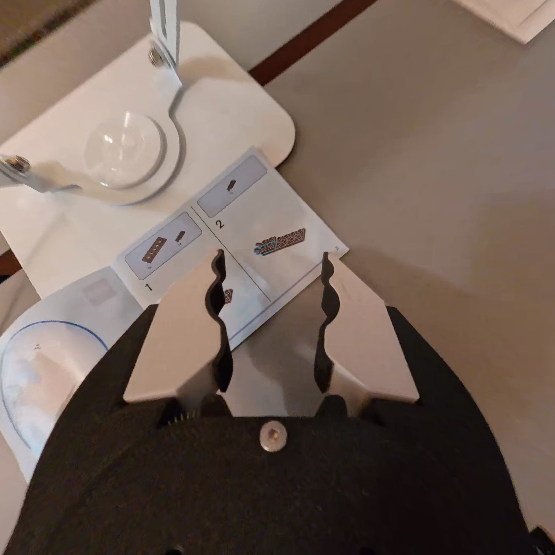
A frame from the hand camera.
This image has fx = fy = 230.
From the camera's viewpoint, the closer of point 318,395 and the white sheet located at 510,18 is point 318,395.
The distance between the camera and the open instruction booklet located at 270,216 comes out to 16.7 cm.
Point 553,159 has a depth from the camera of 15.8 cm.
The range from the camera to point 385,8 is 18.8 cm.
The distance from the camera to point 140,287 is 16.3 cm.
